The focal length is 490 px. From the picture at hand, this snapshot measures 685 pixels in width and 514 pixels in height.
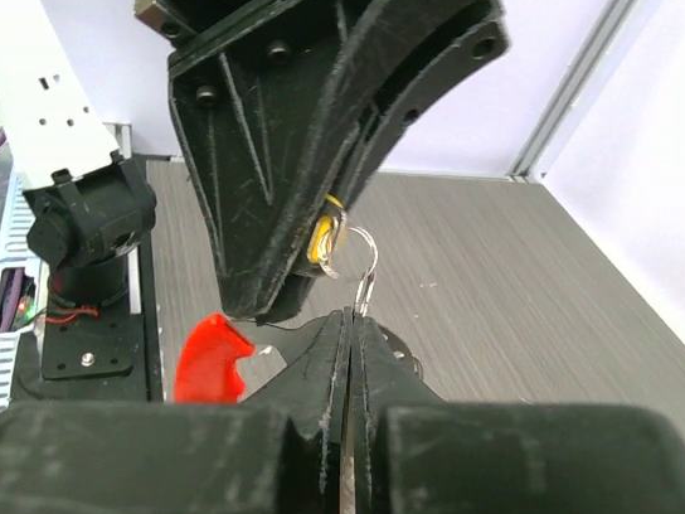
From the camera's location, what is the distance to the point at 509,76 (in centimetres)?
82.5

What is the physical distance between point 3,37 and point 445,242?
53.9 cm

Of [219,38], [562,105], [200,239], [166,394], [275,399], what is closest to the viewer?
[275,399]

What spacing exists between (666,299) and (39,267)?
825mm

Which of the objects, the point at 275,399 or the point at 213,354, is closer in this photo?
the point at 275,399

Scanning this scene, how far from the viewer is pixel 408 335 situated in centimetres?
55.4

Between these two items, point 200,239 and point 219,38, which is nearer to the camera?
point 219,38

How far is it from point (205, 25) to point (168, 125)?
59.2 cm

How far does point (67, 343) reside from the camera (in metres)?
0.433

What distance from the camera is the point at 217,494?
1.22 inches

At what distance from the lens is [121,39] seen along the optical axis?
60.9 centimetres

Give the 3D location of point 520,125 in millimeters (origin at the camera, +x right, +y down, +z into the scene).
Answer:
(331, -244, 904)

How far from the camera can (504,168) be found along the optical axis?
0.977 m

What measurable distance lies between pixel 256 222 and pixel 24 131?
0.943 feet

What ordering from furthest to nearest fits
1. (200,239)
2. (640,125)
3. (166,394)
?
1. (640,125)
2. (200,239)
3. (166,394)

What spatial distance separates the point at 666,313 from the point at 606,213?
19.2 cm

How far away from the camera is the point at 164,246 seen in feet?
1.831

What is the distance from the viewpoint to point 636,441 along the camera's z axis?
0.106 feet

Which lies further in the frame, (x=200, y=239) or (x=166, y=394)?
(x=200, y=239)

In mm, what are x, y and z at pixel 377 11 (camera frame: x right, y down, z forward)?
(9, -63, 127)

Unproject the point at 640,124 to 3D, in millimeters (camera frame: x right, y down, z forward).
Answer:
(471, -210, 760)

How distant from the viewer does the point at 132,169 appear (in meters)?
0.406

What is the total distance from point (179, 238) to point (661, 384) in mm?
624
